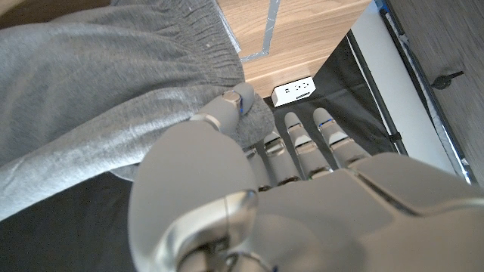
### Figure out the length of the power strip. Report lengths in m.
0.151 m.

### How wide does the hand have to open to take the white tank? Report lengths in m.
Not in view.

